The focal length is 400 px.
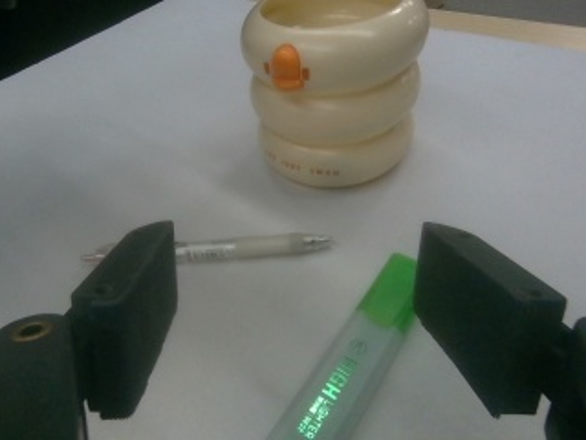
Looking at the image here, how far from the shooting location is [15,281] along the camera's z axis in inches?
8.96

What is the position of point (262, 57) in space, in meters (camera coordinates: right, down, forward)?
(-0.016, -0.083, 0.204)

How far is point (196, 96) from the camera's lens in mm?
360

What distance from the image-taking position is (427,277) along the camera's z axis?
98 mm

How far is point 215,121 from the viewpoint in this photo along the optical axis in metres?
0.328

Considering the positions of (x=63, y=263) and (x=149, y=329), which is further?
(x=63, y=263)

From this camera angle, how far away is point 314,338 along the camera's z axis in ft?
0.626

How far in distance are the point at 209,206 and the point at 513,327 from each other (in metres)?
0.210

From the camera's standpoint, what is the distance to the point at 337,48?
0.190 m

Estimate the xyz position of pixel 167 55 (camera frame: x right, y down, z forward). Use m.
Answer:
(-0.139, -0.181, 0.427)

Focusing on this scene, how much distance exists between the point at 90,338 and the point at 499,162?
26.5cm

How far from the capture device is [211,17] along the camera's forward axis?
0.491m

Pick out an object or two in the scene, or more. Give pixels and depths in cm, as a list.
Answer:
- highlighter (348,367): 16.6 cm

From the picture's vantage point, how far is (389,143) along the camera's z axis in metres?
0.242

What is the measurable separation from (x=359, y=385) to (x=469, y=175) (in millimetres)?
159

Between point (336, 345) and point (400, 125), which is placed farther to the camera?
point (400, 125)

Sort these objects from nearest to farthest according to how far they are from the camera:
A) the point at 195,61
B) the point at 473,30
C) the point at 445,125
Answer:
the point at 445,125 < the point at 195,61 < the point at 473,30
